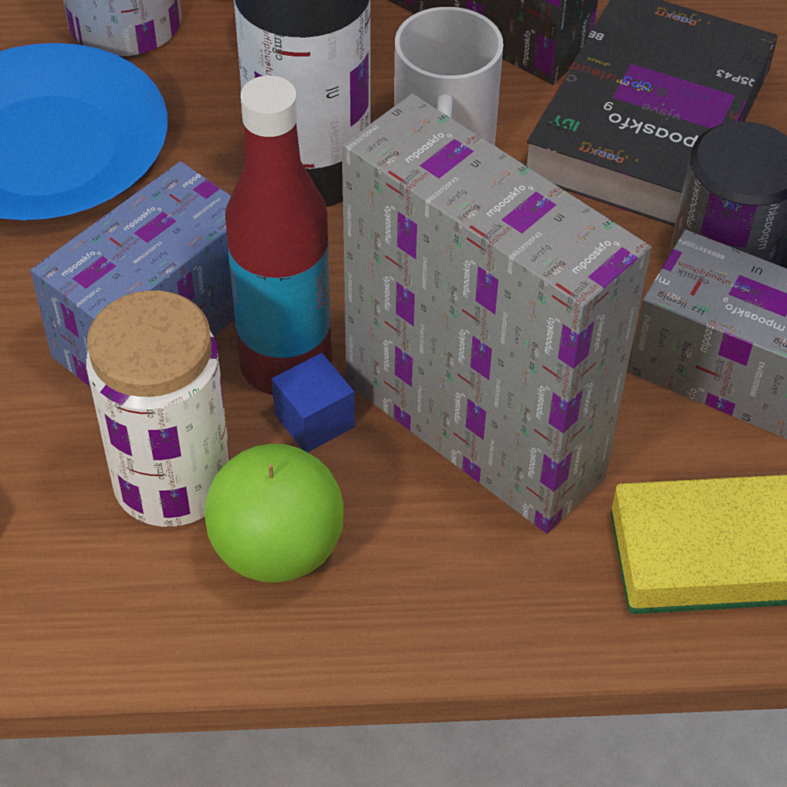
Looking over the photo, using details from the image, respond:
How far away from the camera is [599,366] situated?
899 millimetres

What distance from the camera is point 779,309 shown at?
101.3 centimetres

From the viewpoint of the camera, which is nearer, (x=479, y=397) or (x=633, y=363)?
(x=479, y=397)

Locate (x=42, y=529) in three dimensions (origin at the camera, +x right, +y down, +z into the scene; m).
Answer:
(-0.212, 0.082, 0.998)

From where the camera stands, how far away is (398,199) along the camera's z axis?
892mm

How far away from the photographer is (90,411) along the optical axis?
105.2 cm

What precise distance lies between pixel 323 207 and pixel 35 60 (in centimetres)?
37.4

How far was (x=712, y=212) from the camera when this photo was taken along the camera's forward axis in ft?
3.41

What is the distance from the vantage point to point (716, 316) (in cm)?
100.9

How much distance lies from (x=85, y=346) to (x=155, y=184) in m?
0.12

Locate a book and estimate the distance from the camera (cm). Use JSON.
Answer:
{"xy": [646, 102], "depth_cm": 118.2}

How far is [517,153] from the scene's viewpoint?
3.930 feet

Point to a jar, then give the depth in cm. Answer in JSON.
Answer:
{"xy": [158, 404], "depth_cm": 90.0}

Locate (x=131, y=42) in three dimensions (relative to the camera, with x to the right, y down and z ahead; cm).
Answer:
(-19.7, -26.3, 123.9)

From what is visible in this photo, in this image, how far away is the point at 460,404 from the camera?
978 millimetres

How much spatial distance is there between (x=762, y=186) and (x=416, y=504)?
29.2cm

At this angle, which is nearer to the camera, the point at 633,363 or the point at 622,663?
the point at 622,663

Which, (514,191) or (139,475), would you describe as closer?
(514,191)

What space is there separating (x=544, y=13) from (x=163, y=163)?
296 millimetres
